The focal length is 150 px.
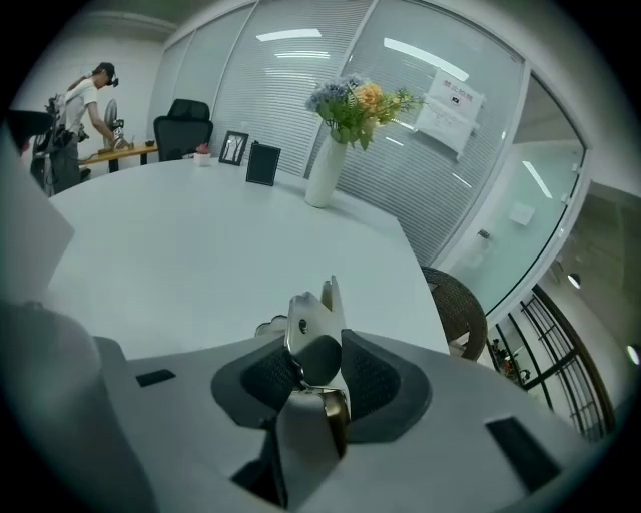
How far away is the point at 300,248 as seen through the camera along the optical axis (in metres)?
0.22

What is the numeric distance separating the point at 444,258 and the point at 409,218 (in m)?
0.38

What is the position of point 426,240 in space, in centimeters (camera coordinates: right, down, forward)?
(70.1, -10.8, 89.3)

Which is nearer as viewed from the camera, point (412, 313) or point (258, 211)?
point (412, 313)

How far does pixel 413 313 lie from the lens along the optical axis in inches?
7.29

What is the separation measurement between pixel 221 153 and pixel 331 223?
665 mm

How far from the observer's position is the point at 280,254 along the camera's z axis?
19.5cm

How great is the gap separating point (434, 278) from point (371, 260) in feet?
2.06

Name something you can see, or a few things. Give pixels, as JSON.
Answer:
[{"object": "metal clip", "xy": [312, 330]}]

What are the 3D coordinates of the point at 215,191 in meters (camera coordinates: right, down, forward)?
(-0.242, -0.150, 0.291)

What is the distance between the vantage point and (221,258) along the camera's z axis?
155 mm

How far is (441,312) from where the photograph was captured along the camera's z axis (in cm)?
58.1

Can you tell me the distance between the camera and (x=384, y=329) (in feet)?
0.49

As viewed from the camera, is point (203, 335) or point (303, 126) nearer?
point (203, 335)

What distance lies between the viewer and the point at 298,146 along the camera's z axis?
0.86m

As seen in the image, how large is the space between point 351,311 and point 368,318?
21mm

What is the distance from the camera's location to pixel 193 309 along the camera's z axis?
0.10 metres

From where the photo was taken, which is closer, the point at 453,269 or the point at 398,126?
the point at 398,126
